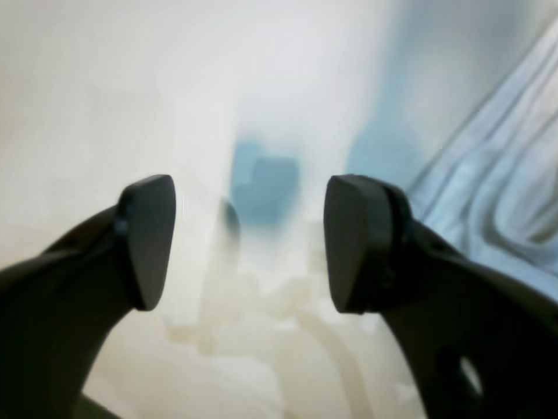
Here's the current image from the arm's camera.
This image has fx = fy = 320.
From the viewpoint of this photo, the surface at [336, 375] is 18.3 cm away.
The range from the camera to the surface at [297, 97] is 15.4 cm.
From where the picture was taken, the surface at [35, 221] is about 19.0 cm away.
The estimated depth of the surface at [351, 52] from the camera is 14.7 cm.
Measured from the camera, the farther of the surface at [42, 83] and the surface at [507, 57] is the surface at [42, 83].
The range from the camera to the surface at [489, 224] is 15.4 cm.
The direct distance between the surface at [42, 83] and the surface at [336, 375] works out to 23.5 cm.
distance from the surface at [489, 224] to the surface at [351, 52] is roughly 10.3 cm
